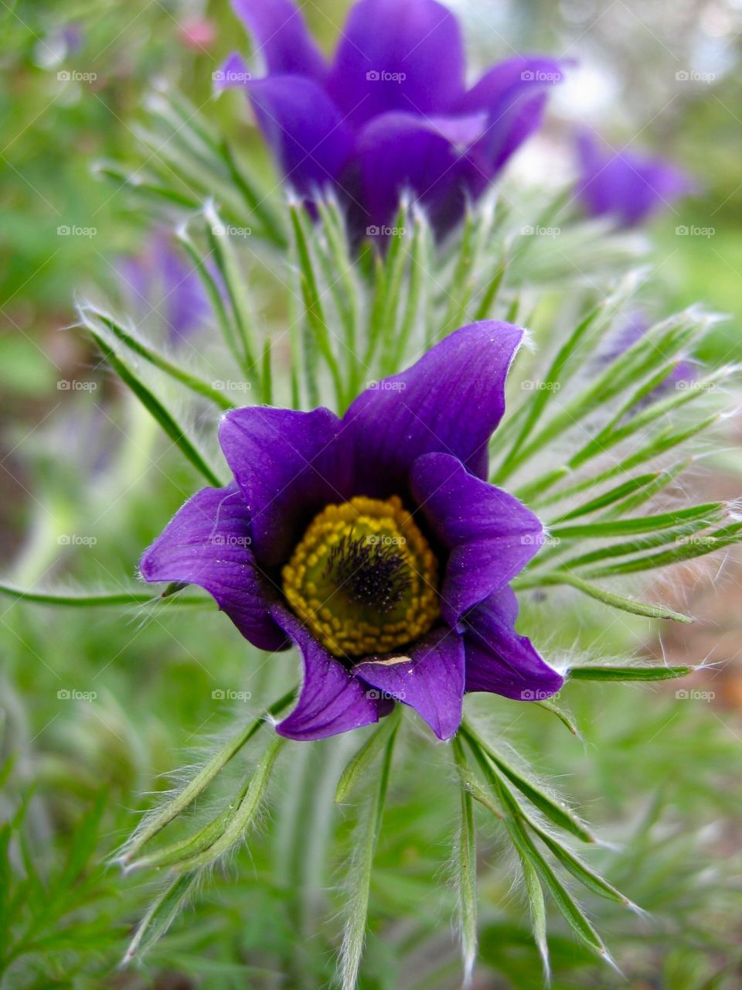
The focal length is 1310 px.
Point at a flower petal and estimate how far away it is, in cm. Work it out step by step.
Position in the image: (434, 407)
Endpoints: (357, 476), (522, 329)
Size in the image = sqrt((522 - 357)**2 + (476 - 329)**2) = 221 px
Real size ~ 2.6 cm
Distance from the camera = focal length * real size / size in the image = 1310 * 2.6 / 221 = 15.4 cm
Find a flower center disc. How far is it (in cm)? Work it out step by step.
Position in the image: (363, 577)
Endpoints: (347, 502), (379, 653)
Size in the image = sqrt((379 - 347)**2 + (653 - 502)**2) = 154 px
Real size ~ 1.9 cm
Distance from the camera = focal length * real size / size in the image = 1310 * 1.9 / 154 = 16.2 cm
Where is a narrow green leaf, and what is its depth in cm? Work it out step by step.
Position in the image: (465, 869)
Endpoints: (455, 736), (469, 984)
Size in the image = sqrt((469 - 455)**2 + (984 - 736)**2) = 248 px
Real size ~ 2.7 cm
Distance from the camera = focal length * real size / size in the image = 1310 * 2.7 / 248 = 14.3 cm
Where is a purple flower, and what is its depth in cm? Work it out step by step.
Position in the image: (372, 544)
Endpoints: (328, 734), (464, 327)
Size in the image = sqrt((464 - 328)**2 + (734 - 327)**2) = 429 px
Real size ~ 5.0 cm
Distance from the camera = focal length * real size / size in the image = 1310 * 5.0 / 429 = 15.3 cm
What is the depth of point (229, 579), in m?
0.145
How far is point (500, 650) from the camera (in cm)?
14.5
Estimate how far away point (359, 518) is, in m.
0.167
